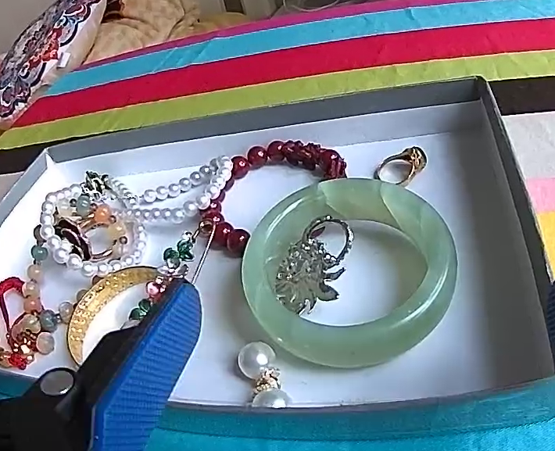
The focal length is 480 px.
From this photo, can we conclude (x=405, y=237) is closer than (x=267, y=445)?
No

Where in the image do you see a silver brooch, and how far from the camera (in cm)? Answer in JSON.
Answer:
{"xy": [309, 266], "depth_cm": 18.2}

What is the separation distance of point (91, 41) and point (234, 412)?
957mm

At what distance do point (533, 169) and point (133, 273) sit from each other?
20.0 cm

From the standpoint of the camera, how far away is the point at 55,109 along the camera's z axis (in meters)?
0.487

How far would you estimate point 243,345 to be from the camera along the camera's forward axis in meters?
0.185

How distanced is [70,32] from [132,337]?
0.938 m

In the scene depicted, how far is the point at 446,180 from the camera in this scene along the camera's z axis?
0.218 m

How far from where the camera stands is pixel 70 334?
204 mm

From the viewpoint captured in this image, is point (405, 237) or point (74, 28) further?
point (74, 28)

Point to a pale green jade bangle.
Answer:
[435,266]

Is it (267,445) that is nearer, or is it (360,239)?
(267,445)

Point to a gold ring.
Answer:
(402, 164)

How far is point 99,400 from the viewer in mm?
77

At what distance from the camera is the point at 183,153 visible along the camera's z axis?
291 millimetres

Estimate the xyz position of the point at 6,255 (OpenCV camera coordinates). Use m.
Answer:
(-0.173, 0.025, 0.271)

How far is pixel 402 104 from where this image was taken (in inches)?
9.56

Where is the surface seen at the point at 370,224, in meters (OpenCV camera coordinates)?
(0.041, 0.000, 0.211)

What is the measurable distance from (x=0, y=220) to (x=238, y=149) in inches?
6.44

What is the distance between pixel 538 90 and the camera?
25.8 centimetres

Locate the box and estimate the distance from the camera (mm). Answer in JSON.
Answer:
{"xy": [519, 204], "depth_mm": 161}
